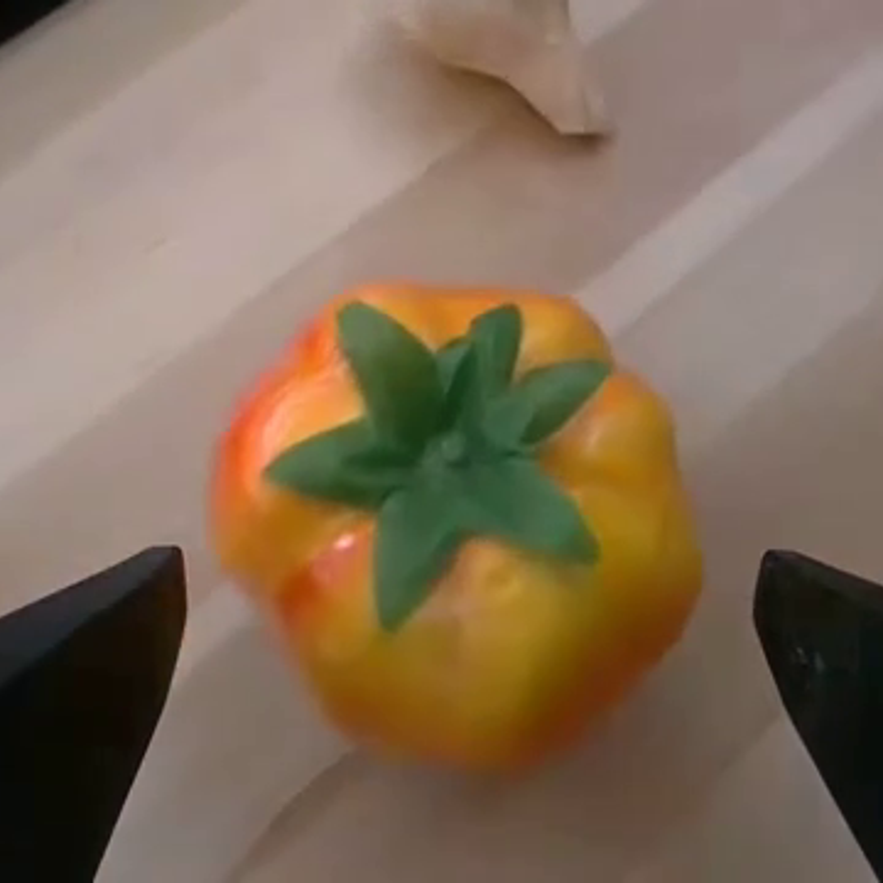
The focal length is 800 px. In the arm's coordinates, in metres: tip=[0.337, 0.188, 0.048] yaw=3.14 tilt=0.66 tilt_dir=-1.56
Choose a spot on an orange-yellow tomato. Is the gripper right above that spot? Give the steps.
Orange-yellow tomato: pixel (472, 688)
Where the gripper would land: (468, 588)
Offset right in the picture ≈ 0.000 m
Offset up in the picture ≈ -0.014 m
Picture right, in the arm's axes = (cos(yaw), sin(yaw)) = (cos(3.14), sin(3.14)) = (-1.000, 0.002)
Picture up, in the arm's axes = (-sin(yaw), cos(yaw)) = (-0.002, -1.000)
Move = offset right · picture right + offset up · picture up = 0.000 · (-1.000, 0.002) + (-0.014) · (-0.002, -1.000) = (0.000, 0.014) m
New position = tip + move = (0.337, 0.188) + (0.000, 0.014) = (0.337, 0.202) m
Length of the move = √(0.000² + 0.014²) = 0.014 m
Lined up (within 0.02 m)? 0.014 < 0.02, so yes
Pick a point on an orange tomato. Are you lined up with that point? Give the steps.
Orange tomato: pixel (454, 540)
Where the gripper would land: (468, 588)
Offset right in the picture ≈ -0.002 m
Offset up in the picture ≈ 0.005 m
Picture right, in the arm's axes = (cos(yaw), sin(yaw)) = (cos(3.14), sin(3.14)) = (-1.000, 0.002)
Picture up, in the arm's axes = (-sin(yaw), cos(yaw)) = (-0.002, -1.000)
Move = offset right · picture right + offset up · picture up = -0.002 · (-1.000, 0.002) + 0.005 · (-0.002, -1.000) = (0.002, -0.005) m
New position = tip + move = (0.337, 0.188) + (0.002, -0.005) = (0.339, 0.183) m
Length of the move = √(0.002² + (-0.005)²) = 0.005 m
Lined up (within 0.02 m)? 0.005 < 0.02, so yes
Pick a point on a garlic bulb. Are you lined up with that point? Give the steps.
Garlic bulb: pixel (504, 38)
Where the gripper would land: (468, 588)
Offset right in the picture ≈ 0.014 m
Offset up in the picture ≈ 0.121 m
Picture right, in the arm's axes = (cos(yaw), sin(yaw)) = (cos(3.14), sin(3.14)) = (-1.000, 0.002)
Picture up, in the arm's axes = (-sin(yaw), cos(yaw)) = (-0.002, -1.000)
Move = offset right · picture right + offset up · picture up = 0.014 · (-1.000, 0.002) + 0.121 · (-0.002, -1.000) = (-0.014, -0.121) m
New position = tip + move = (0.337, 0.188) + (-0.014, -0.121) = (0.323, 0.067) m
Length of the move = √((-0.014)² + (-0.121)²) = 0.122 m
Lined up (within 0.02 m)? 0.122 ≥ 0.02, so no
